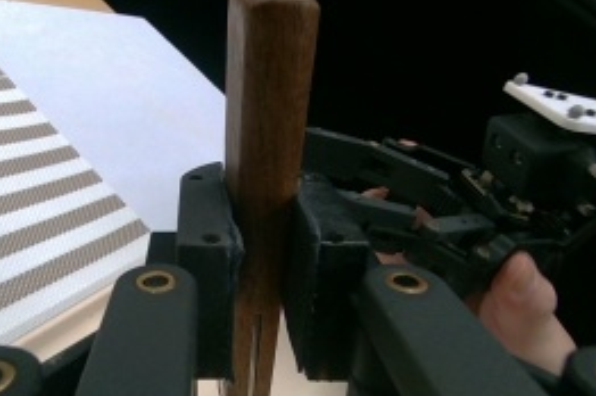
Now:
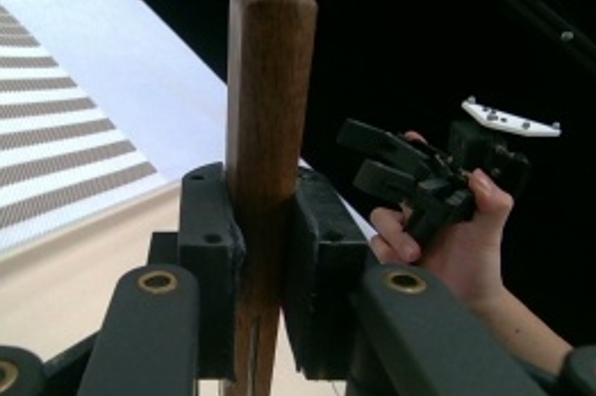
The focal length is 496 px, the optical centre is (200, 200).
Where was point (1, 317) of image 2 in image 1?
out of view
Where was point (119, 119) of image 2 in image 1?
[107, 168]
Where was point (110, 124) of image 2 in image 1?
[95, 175]
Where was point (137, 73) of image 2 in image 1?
[133, 107]
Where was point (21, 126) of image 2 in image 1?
out of view
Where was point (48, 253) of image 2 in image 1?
out of view
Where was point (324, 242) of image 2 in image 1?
on the gripper
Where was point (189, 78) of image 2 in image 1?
[196, 105]
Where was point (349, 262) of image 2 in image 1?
on the gripper
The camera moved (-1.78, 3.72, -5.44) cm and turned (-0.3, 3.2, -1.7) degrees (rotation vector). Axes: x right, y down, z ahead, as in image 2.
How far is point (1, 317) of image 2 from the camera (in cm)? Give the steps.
In image 1: out of view, so can't triangulate
Depth: about 19.8 cm
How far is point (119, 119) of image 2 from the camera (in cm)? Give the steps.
In image 1: (107, 168)
Lens distortion: small
With the camera's turn undone = (107, 168) rotated by (0.3, -3.2, 1.7) degrees = (79, 162)
Shift in y = 162 - 119 = 43 px
Pixels from centre = 162 - 200 = -38 px
Depth = (focal length * move down - pixels from centre * move ahead) / shift = (496 * 3.72 - (-38) * (-5.44)) / 43 = (1845.12 - 206.72) / 43 = 1638.4 / 43 = 38.1 cm
